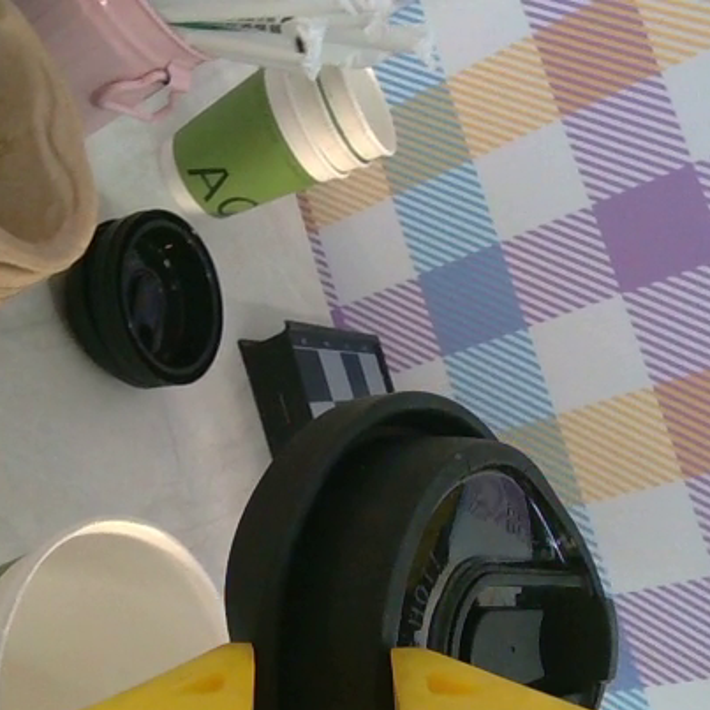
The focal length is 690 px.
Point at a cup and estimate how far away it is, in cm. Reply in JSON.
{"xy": [268, 140], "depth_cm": 42.9}
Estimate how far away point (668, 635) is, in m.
0.622
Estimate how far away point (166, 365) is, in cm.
35.9
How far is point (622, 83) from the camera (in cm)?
62.1
